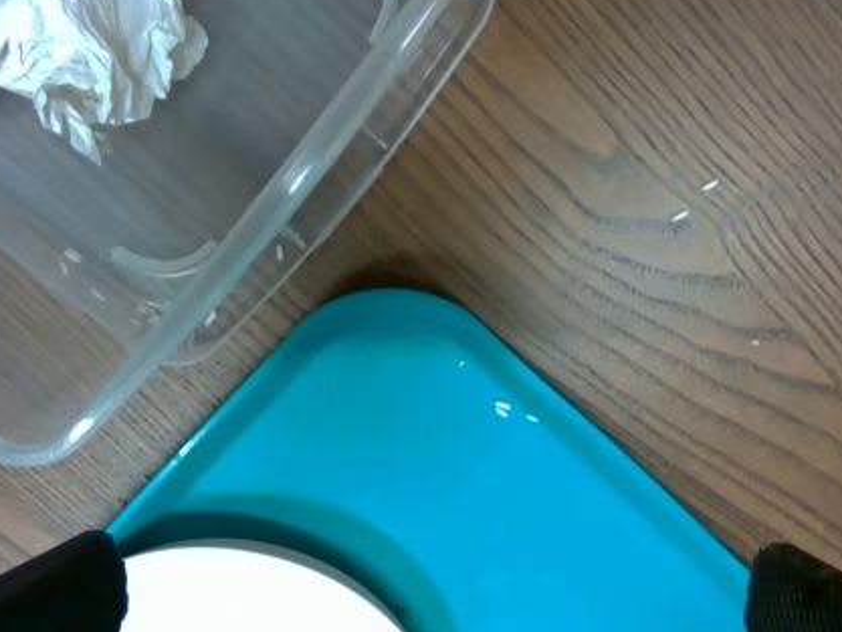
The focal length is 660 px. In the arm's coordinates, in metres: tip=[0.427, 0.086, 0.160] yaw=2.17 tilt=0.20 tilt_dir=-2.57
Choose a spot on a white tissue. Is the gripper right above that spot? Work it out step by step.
White tissue: at (87, 41)
Where the gripper would land: (436, 319)
Error right in the image ≈ -0.101 m
Error up in the image ≈ 0.092 m
Image right, in the arm's axes = (cos(yaw), sin(yaw)) = (cos(2.17), sin(2.17)) = (-0.564, 0.826)
Image up, in the arm's axes = (-sin(yaw), cos(yaw)) = (-0.826, -0.564)
Move = error right × image right + error up × image up = -0.101 × (-0.564, 0.826) + 0.092 × (-0.826, -0.564) = (-0.019, -0.135) m
New position = tip + move = (0.427, 0.086) + (-0.019, -0.135) = (0.408, -0.049) m
Length of the move = √((-0.019)² + (-0.135)²) = 0.136 m
Lined up (within 0.02 m)? 0.136 ≥ 0.02, so no
